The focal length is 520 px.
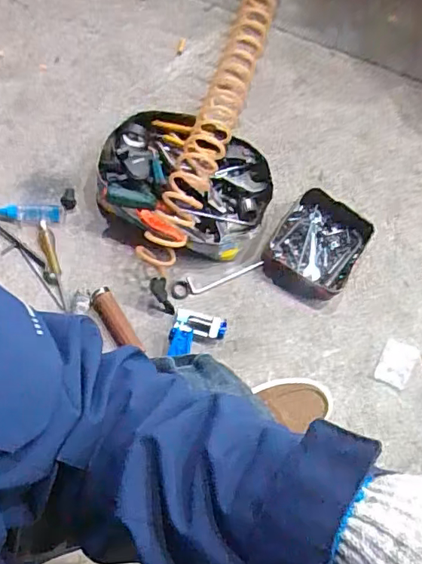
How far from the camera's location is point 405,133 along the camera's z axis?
40.57 inches

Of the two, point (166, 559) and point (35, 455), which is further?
point (35, 455)

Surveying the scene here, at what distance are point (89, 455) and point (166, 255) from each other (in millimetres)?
662

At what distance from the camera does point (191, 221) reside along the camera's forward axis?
944 mm

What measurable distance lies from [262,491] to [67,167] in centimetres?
89.6

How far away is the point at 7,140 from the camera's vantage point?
1006mm

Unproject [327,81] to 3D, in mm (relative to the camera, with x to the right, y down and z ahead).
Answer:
(218, -378, 1040)

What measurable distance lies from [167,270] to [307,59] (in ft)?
1.601

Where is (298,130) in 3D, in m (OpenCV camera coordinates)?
(0.163, -0.283, 1.024)

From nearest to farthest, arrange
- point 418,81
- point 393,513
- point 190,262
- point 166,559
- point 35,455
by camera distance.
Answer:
1. point 393,513
2. point 166,559
3. point 35,455
4. point 190,262
5. point 418,81

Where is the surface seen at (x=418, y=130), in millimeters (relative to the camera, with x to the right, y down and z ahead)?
(387, -280, 1033)

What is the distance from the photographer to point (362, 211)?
1012mm

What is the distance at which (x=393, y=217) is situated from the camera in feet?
3.290

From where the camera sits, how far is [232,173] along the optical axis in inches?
37.82

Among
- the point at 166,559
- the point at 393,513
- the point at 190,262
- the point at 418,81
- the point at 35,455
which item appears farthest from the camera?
the point at 418,81

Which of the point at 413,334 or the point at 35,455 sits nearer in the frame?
the point at 35,455

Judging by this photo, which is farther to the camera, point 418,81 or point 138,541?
point 418,81

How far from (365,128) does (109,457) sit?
916 millimetres

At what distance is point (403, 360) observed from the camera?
939 mm

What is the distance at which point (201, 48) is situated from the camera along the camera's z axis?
1.044 metres

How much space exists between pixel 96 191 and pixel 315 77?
18.38 inches

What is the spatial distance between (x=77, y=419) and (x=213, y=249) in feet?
2.118

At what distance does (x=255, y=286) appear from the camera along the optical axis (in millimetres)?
958
